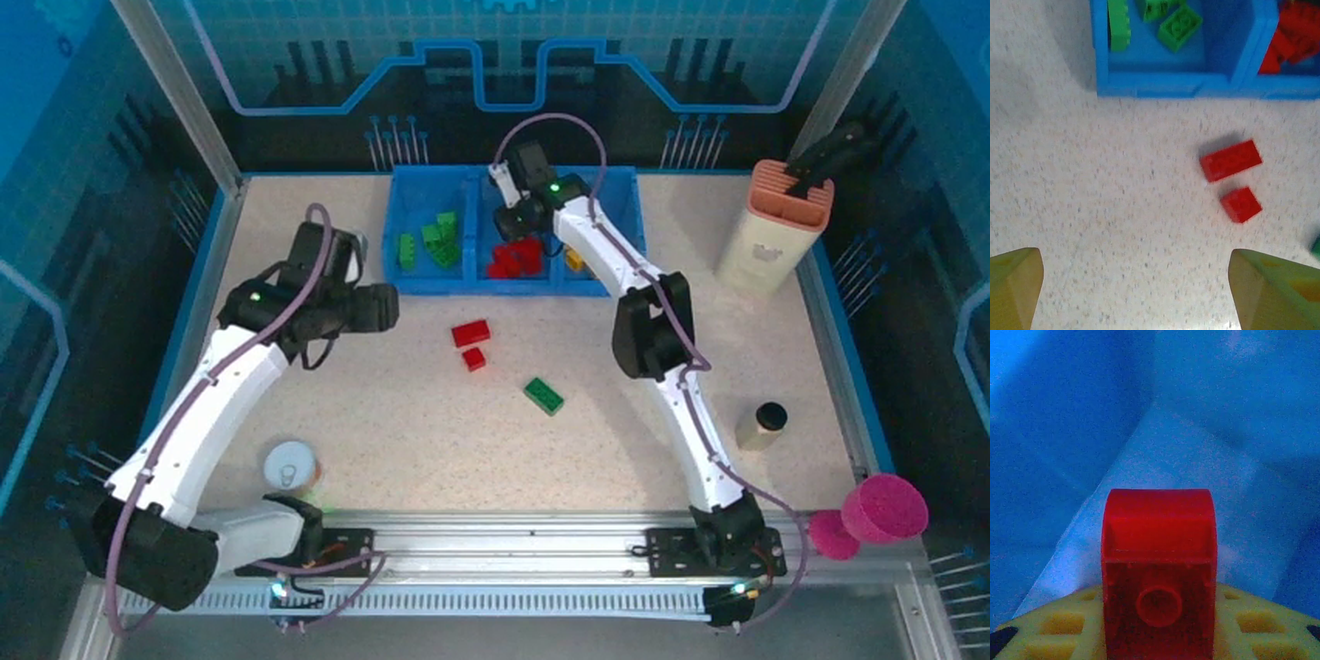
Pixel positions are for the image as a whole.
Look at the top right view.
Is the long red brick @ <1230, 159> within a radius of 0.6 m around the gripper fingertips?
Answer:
Yes.
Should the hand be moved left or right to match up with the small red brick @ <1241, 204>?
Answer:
I'd say right.
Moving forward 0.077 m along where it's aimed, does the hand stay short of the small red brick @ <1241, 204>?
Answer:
Yes.
